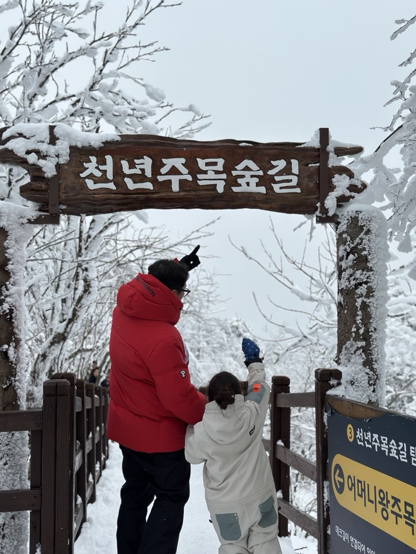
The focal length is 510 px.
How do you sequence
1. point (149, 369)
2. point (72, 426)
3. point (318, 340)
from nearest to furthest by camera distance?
point (149, 369) < point (72, 426) < point (318, 340)

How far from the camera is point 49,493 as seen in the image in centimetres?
290

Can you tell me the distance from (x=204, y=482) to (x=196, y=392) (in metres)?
0.53

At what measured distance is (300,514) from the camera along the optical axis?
3775 mm

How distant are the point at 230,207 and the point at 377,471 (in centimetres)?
221

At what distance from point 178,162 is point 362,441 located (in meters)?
2.33

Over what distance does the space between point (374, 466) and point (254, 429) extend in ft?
2.45

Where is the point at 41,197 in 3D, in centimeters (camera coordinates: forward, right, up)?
(374, -122, 59)

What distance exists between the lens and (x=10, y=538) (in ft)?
11.0

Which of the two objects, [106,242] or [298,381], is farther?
[298,381]

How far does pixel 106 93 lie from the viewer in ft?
19.9

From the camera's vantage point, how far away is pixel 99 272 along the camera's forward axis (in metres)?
10.6

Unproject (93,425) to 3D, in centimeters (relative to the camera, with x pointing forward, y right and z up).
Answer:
(606, -137, -177)

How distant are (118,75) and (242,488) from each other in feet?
17.2

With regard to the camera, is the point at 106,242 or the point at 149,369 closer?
the point at 149,369

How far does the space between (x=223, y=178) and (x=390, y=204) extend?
1.51m

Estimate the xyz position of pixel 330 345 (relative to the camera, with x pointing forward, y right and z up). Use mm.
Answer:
(9625, 2324, -1296)

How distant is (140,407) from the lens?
285cm

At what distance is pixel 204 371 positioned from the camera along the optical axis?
22.7m

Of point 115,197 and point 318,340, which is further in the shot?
point 318,340

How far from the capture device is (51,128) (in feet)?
12.4

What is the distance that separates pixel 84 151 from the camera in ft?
12.4

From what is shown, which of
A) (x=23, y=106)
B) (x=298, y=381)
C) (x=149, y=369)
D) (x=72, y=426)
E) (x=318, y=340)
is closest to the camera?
(x=149, y=369)
